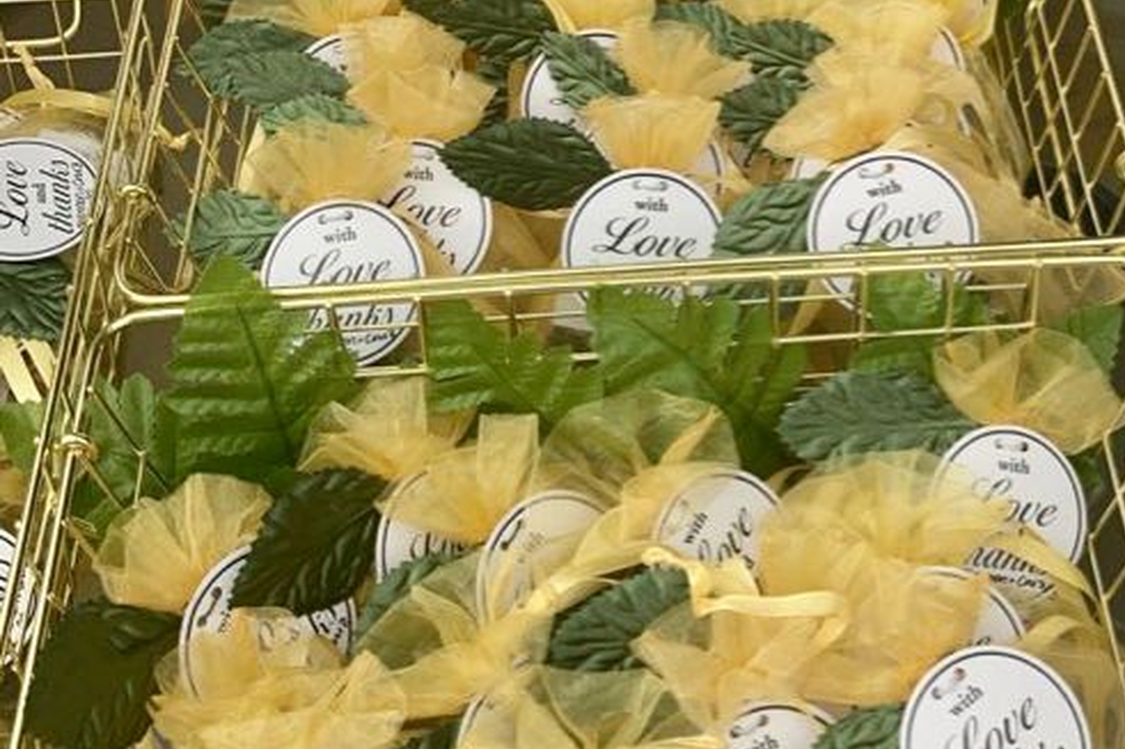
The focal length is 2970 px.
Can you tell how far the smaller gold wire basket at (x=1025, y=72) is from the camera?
1.086 metres
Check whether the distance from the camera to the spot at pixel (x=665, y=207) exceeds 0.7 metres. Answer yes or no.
Yes
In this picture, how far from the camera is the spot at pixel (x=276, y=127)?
0.933 metres
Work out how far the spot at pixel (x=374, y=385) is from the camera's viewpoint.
0.870 metres
